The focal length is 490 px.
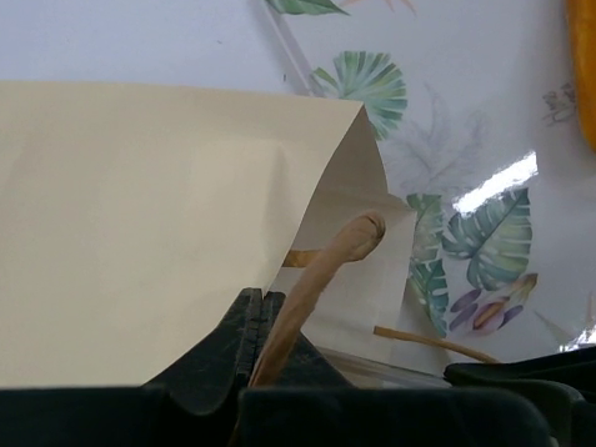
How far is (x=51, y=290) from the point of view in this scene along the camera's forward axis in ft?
0.716

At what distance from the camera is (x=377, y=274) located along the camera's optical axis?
29.4 centimetres

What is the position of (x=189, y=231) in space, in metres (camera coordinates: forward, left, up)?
(0.197, 0.044, -0.003)

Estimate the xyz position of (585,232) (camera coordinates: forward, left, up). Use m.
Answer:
(0.308, -0.179, -0.006)

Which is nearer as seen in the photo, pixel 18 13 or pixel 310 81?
pixel 310 81

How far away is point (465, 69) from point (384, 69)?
0.178ft

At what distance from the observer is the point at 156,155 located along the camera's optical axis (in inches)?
8.42

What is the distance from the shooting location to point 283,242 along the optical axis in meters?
0.177

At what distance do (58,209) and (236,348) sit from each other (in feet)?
0.560

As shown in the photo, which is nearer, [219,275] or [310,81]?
[219,275]

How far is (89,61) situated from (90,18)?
39mm

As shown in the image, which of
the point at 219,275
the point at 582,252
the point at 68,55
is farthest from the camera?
the point at 68,55

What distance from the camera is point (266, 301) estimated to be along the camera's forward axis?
0.428 feet

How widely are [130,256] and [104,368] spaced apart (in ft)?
0.157

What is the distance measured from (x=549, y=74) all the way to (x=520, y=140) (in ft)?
0.160

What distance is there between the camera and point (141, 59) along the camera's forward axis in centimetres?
38.2

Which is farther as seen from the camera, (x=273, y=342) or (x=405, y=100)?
(x=405, y=100)

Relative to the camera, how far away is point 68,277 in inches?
8.49

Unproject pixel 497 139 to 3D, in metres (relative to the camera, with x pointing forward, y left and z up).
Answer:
(0.326, -0.131, 0.055)

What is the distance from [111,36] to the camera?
0.390 m

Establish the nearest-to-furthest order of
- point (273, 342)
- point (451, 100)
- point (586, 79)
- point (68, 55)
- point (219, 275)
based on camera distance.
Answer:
point (273, 342) → point (219, 275) → point (586, 79) → point (451, 100) → point (68, 55)

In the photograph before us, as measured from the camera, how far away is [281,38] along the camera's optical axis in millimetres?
366

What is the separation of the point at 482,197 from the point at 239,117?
0.619 feet
